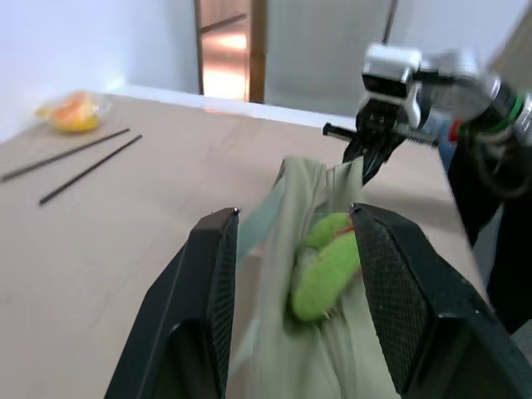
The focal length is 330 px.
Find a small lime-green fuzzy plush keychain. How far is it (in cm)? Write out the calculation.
Position in the image: (327, 263)
Endpoints: (300, 250), (348, 283)
Size in pixels = √((348 − 300)² + (283 − 250)²) = 58 px
Real size ≈ 4.4 cm
Depth = focal length × real size ÷ size in pixels = 330 × 4.4 ÷ 58 = 25.0 cm
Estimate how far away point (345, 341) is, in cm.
28.0
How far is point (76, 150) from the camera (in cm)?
55.2
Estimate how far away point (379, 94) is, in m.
0.307
